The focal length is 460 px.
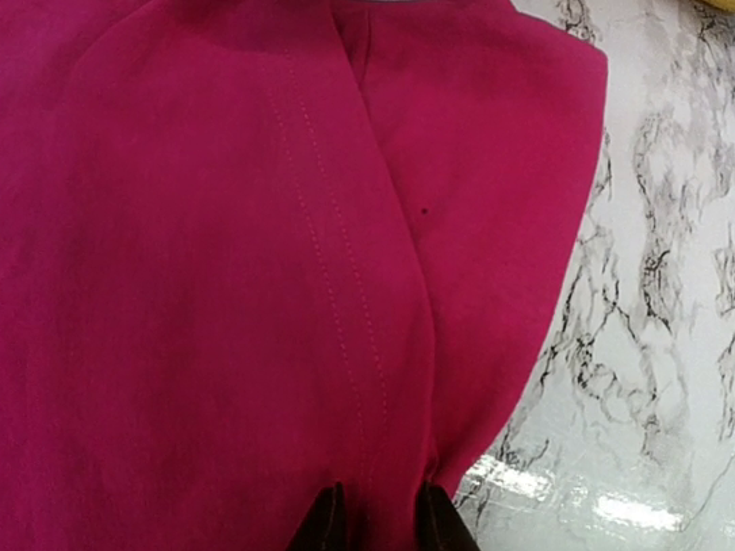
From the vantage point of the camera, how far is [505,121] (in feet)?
0.386

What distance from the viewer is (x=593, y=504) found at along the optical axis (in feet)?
0.344

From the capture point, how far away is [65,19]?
12.9 cm

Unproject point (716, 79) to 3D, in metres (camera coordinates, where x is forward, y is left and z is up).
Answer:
(0.148, -0.154, 0.086)

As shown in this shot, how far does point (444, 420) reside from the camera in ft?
0.329

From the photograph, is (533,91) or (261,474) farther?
(533,91)

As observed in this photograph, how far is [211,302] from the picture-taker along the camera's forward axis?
0.339ft

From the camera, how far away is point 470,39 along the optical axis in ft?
0.401

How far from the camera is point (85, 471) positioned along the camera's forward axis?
0.087 m

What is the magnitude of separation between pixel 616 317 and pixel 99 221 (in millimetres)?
146

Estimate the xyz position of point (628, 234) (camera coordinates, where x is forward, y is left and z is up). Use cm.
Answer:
(12.6, -8.1, 1.2)

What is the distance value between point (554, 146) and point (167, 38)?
12.2 cm

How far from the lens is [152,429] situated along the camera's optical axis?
93 millimetres

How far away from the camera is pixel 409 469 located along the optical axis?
95mm

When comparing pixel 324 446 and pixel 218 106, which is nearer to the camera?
pixel 324 446

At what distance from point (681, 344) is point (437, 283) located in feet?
0.274

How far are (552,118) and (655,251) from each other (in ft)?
0.177

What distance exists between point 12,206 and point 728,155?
25.7cm

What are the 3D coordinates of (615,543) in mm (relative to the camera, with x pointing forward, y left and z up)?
(102, -70, -77)

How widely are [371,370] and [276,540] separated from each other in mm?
46
